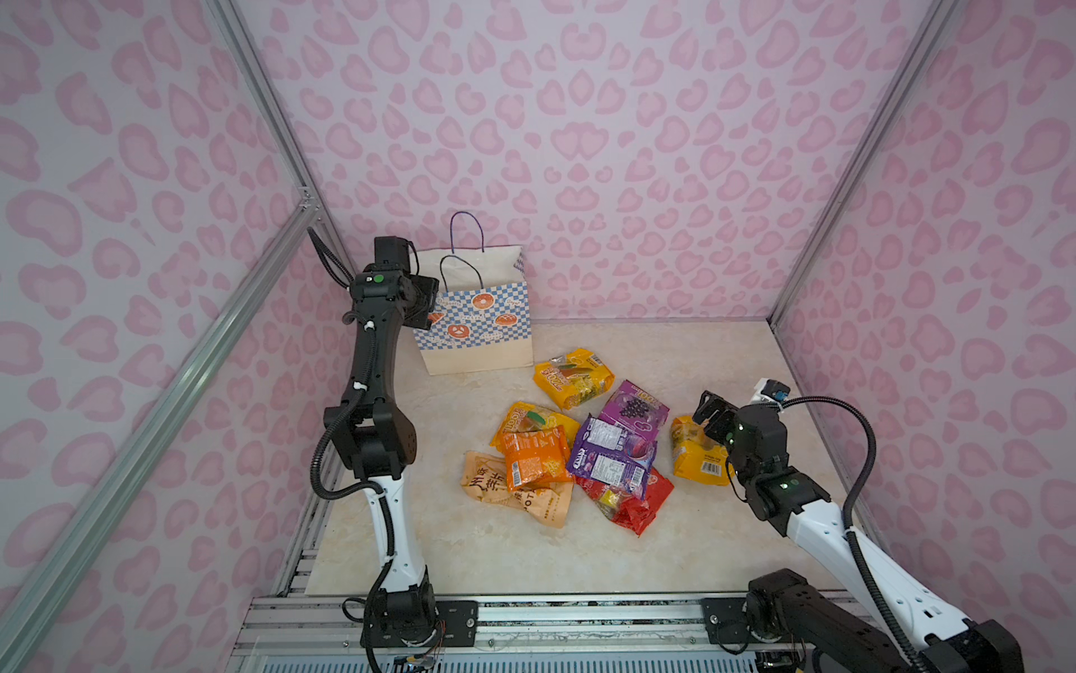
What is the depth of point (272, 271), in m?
0.779
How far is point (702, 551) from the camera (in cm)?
83.4
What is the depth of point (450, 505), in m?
0.886
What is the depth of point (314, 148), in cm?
87.4
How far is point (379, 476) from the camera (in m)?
0.605
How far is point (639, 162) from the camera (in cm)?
92.2
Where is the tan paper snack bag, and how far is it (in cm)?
(483, 477), 86.4 cm
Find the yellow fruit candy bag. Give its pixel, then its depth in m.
(520, 417), 0.958 m
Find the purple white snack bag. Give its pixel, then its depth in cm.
(604, 453), 87.9 cm
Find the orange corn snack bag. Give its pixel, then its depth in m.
(533, 459), 0.849 m
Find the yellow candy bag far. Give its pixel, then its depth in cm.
(574, 378), 103.3 cm
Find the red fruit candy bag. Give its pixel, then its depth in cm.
(633, 512), 84.0 cm
